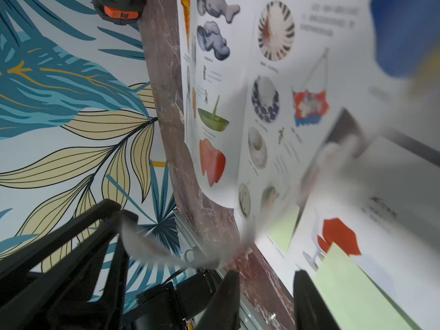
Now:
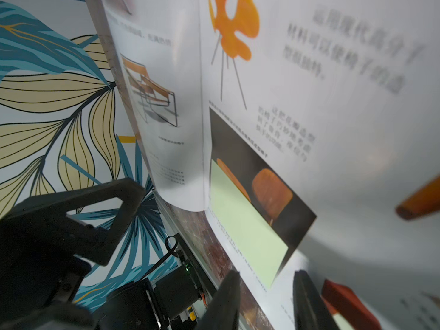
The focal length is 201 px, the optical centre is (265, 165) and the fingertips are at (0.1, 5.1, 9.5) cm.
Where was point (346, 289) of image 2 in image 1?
[335, 220]
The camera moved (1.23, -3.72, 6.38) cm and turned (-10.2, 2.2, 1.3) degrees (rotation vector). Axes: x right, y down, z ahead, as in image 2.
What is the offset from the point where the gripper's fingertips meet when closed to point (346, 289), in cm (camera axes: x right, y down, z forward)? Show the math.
In image 1: (335, 220)
Lens distortion: small
Without the rotation = (335, 220) rotated by (10.2, -2.2, -1.3) degrees = (325, 181)
Shift in y = 181 - 289 = -108 px
Pixels from centre = 181 - 165 = 16 px
Depth = (focal length · move down - pixels from centre · move ahead) / shift = (201 · (-3.72) - 16 · 6.38) / (-108) = (-747.72 - 102.08) / (-108) = -849.8 / (-108) = 7.9 cm
Right of the camera ≈ 3.2 cm
Down from the camera ≈ 4.5 cm
Offset = (right, down, depth) - fingertips = (3.2, 4.5, 7.9) - (0.1, 5.1, 9.5) = (3.1, -0.6, -1.6) cm
Would closing now pinch that exact spot? maybe
